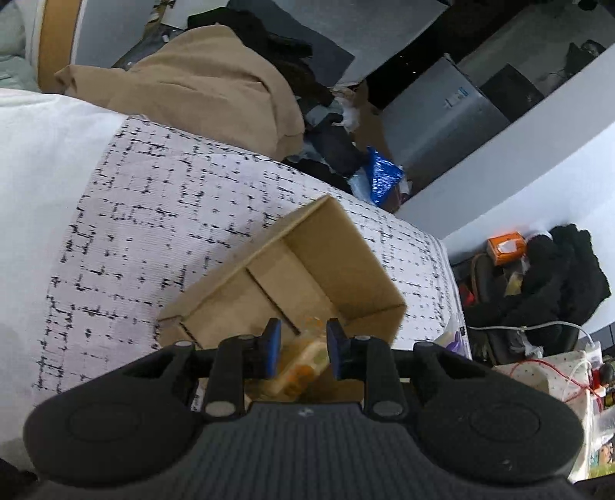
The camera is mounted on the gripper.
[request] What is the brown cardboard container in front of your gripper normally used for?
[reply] Storing or shipping things
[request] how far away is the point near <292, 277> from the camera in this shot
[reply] 12.7 inches
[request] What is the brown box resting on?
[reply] A white sheet with black marks
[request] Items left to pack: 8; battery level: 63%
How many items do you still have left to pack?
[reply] 8 items
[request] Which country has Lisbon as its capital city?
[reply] Lisbon is the capital of Portugal.
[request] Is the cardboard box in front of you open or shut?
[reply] The cardboard box is open.
